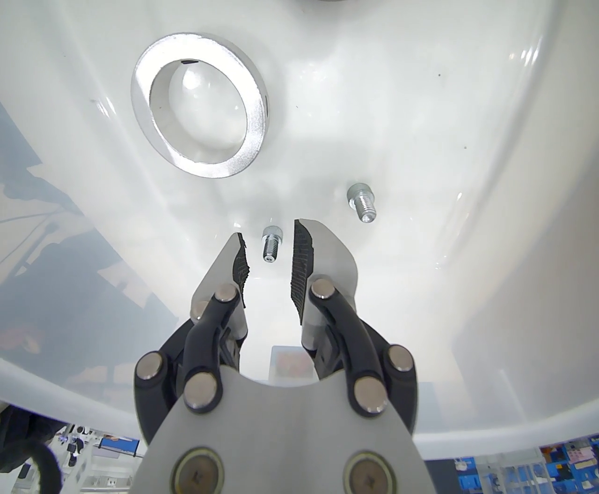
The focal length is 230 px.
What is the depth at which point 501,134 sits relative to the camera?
8.8 centimetres

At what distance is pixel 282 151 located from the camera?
0.102m

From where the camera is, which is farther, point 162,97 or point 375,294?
point 375,294

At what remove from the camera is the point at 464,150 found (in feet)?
0.309

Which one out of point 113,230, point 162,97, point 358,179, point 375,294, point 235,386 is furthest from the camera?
point 375,294

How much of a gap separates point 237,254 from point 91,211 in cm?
10.5

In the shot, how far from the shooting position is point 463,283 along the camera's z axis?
0.158 meters

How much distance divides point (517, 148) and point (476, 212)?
0.036m

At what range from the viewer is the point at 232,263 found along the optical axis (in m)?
0.101

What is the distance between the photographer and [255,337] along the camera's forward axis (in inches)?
9.63

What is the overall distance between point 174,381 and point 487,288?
0.689 feet

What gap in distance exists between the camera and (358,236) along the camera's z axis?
5.26 inches

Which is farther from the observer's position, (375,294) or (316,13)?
(375,294)

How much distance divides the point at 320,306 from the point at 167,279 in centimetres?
15.0

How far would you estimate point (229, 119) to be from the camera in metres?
0.095

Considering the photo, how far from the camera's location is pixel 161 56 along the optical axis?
0.070 meters

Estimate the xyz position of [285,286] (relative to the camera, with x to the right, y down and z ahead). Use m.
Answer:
(-0.001, 0.038, 0.175)

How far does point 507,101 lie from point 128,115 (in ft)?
0.522

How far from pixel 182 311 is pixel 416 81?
24.5 cm

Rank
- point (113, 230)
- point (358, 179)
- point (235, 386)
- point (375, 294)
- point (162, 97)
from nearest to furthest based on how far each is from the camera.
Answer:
point (235, 386)
point (162, 97)
point (358, 179)
point (113, 230)
point (375, 294)

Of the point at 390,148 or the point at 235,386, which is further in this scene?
the point at 390,148

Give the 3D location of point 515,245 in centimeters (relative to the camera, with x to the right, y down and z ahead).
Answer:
(14.5, 0.5, 13.0)

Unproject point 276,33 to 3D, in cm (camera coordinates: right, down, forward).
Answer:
(-0.3, -7.1, 7.4)
